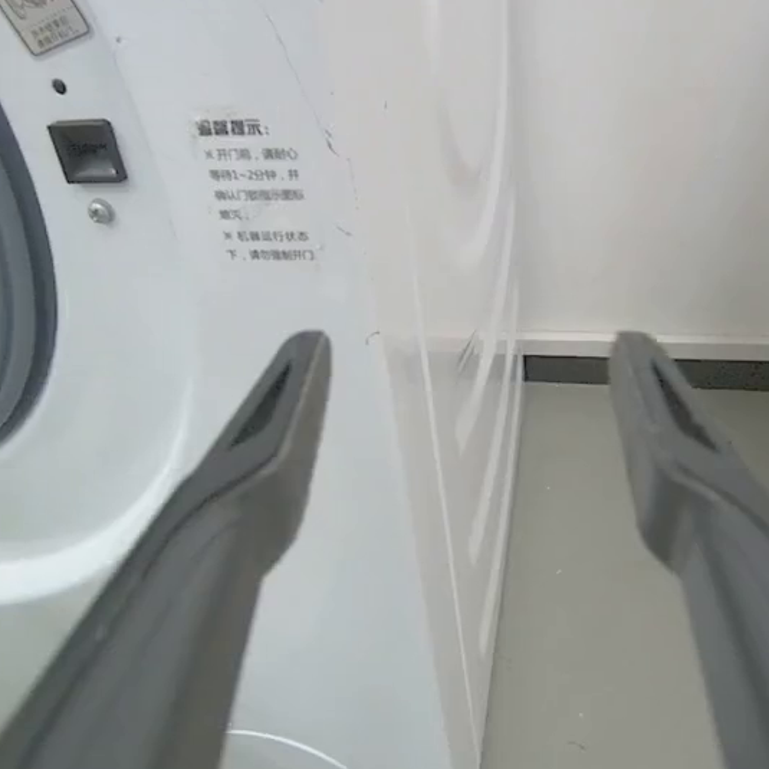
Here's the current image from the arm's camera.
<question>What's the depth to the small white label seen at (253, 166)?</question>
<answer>Approximately 21.3 centimetres.</answer>
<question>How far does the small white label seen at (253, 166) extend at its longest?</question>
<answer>Approximately 4.8 centimetres.</answer>
